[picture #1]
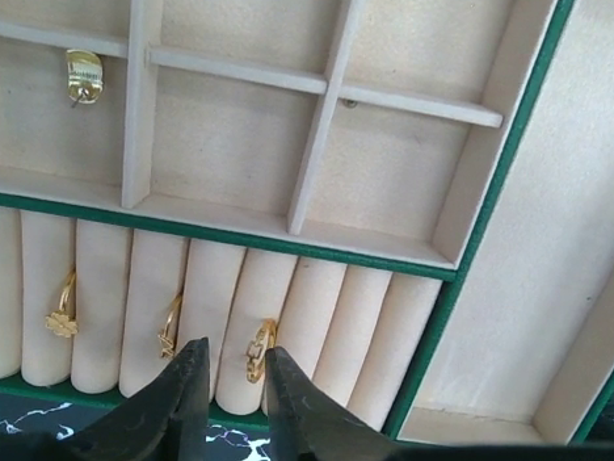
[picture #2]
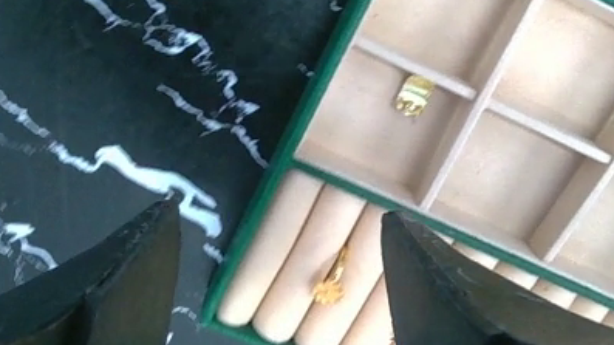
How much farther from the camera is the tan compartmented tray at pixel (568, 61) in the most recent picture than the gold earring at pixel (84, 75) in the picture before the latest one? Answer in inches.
2.4

